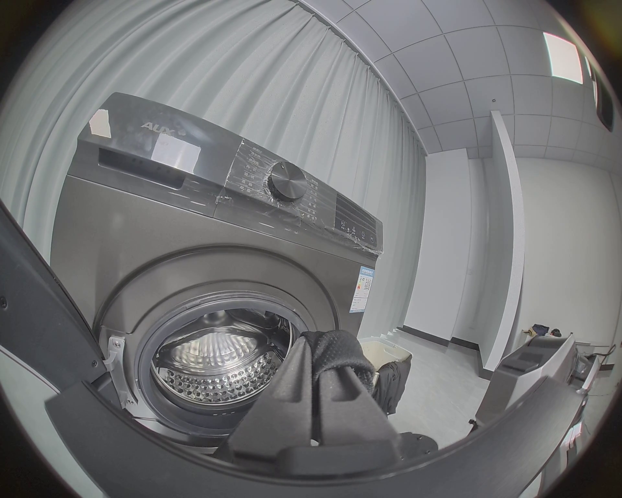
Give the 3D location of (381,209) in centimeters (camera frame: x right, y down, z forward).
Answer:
(61.9, -34.3, 139.9)

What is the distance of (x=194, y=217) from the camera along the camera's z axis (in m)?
0.18

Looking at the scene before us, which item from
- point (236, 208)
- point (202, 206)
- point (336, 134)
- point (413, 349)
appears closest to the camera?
point (202, 206)

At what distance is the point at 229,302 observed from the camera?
215 mm

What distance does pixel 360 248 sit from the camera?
0.36 metres

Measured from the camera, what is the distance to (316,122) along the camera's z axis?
917mm

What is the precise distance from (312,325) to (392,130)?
7.129ft

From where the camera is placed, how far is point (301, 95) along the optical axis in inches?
32.90

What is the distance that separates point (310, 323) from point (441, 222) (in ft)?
8.79

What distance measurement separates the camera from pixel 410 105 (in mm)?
1678

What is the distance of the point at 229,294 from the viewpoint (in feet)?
0.71

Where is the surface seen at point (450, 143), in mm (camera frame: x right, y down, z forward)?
(2314, -1752, 2000)

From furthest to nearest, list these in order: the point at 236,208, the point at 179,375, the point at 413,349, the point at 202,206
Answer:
the point at 413,349 > the point at 179,375 > the point at 236,208 > the point at 202,206

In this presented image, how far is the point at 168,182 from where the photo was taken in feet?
0.50

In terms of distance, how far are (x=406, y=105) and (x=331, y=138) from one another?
6.162 feet

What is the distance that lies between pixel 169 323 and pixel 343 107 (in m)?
1.55

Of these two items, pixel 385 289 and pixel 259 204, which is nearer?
pixel 259 204

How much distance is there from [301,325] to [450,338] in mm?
2551

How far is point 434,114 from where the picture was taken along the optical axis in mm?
1638

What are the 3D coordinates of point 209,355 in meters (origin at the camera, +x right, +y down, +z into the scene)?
(-0.329, 0.348, 0.441)

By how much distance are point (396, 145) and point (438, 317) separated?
2235 mm

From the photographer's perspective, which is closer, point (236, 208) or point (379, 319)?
point (236, 208)
